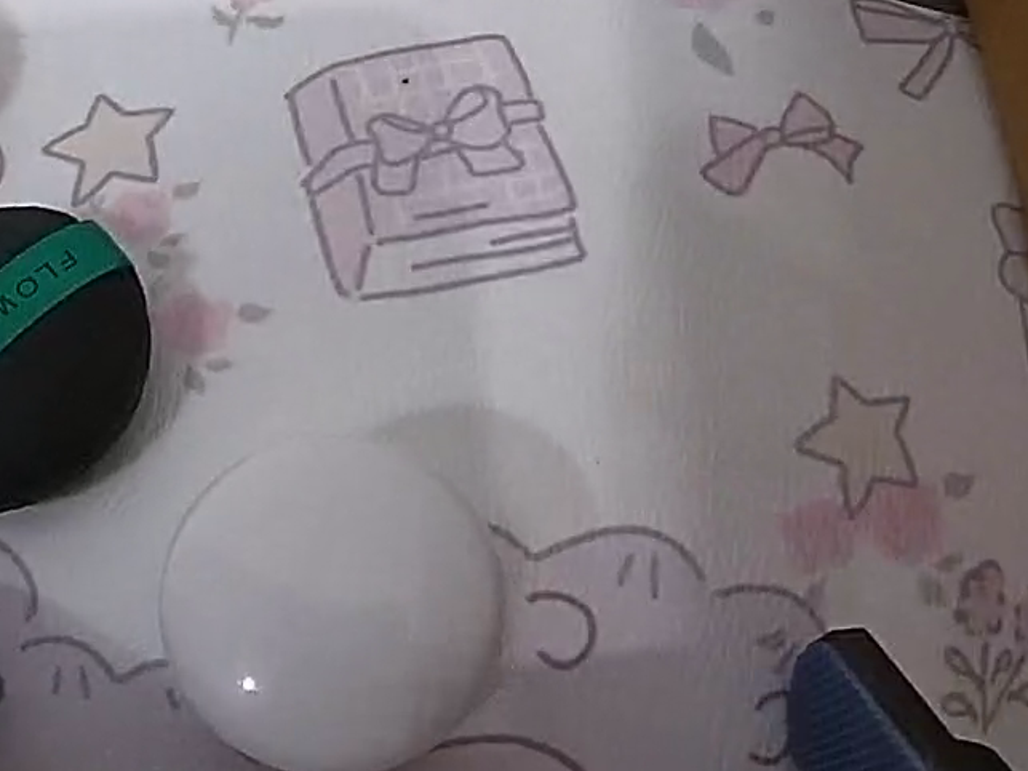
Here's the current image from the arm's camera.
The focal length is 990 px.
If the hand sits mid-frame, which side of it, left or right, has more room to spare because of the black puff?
Right
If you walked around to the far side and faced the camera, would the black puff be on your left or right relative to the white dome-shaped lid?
Right
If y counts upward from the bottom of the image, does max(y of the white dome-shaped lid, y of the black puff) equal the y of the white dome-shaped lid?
No
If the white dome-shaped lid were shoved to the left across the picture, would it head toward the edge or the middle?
The edge
